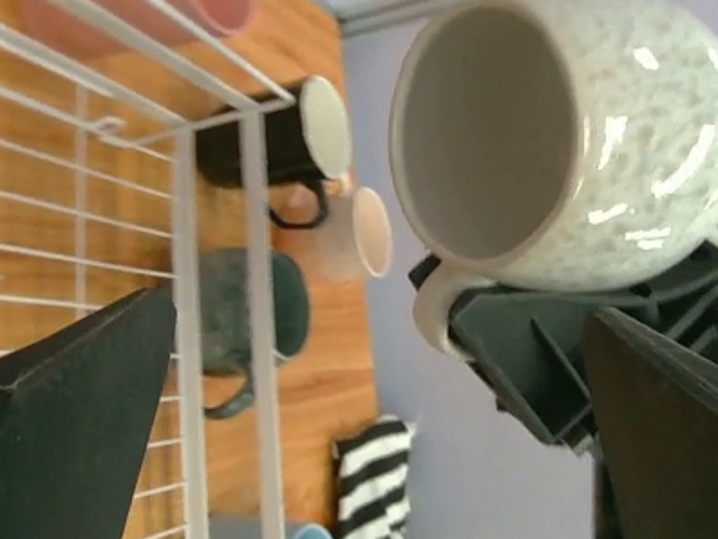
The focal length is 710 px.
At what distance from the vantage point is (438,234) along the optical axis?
216 millimetres

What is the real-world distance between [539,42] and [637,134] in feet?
0.113

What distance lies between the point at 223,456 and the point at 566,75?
0.476 m

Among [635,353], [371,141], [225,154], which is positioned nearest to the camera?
[635,353]

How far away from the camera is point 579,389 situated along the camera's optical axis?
262mm

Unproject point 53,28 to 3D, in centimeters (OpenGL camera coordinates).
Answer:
(-18.7, 14.8, -42.7)

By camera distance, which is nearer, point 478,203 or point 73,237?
point 478,203

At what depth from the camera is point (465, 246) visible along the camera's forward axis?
21.0 cm

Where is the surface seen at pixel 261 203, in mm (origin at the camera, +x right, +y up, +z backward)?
(-62, 43, -454)

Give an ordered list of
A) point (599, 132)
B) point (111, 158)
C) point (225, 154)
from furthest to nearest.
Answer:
point (225, 154) → point (111, 158) → point (599, 132)

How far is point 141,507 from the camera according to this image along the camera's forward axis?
47.9 cm

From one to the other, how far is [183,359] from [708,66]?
372 millimetres

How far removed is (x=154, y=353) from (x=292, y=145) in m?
0.410

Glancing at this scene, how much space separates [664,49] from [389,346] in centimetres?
77.2

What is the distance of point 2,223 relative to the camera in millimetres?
405

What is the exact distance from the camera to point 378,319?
0.940m

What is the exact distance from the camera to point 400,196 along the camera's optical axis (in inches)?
8.84

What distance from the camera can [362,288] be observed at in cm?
87.3

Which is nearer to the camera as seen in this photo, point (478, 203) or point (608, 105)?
point (608, 105)

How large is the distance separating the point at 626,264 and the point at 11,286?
0.343 metres

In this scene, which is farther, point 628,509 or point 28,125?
point 28,125

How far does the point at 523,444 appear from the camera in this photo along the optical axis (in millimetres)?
860

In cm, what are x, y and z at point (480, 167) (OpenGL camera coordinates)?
(3.7, 3.2, -21.6)
